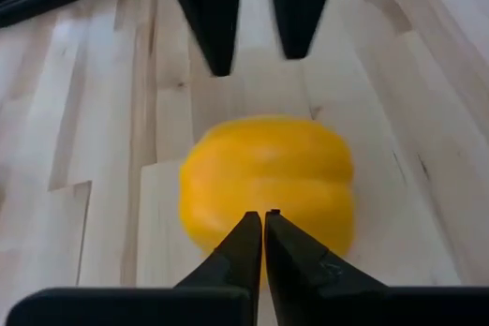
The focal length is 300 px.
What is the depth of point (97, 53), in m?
0.321
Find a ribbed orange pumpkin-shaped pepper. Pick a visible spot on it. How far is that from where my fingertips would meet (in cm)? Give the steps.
Where the fingertips would meet: at (263, 224), depth ~ 11.0 cm
Ribbed orange pumpkin-shaped pepper: at (268, 163), depth ~ 12.5 cm
Forward = object depth - fingertip depth = 12.5 - 11.0 = 1.5 cm
Right of the fingertips ~ 0.4 cm
Down from the fingertips ~ -2.3 cm
Total distance = sqrt(forward**2 + right**2 + down**2) = sqrt(1.5**2 + 0.4**2 + (-2.3)**2) = 2.8 cm
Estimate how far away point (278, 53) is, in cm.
24.9
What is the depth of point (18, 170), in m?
0.269
